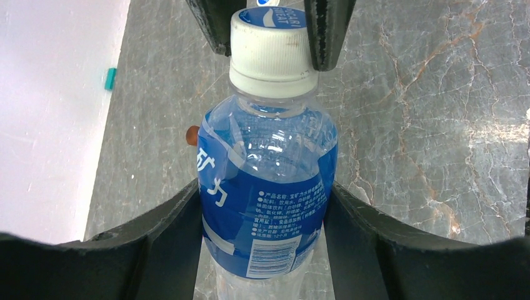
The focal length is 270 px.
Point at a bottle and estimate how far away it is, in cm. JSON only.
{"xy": [267, 140], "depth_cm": 9.5}
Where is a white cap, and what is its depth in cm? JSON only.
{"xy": [273, 73], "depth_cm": 8.3}
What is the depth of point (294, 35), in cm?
7.7
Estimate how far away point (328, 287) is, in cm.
27.9
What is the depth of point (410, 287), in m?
0.059
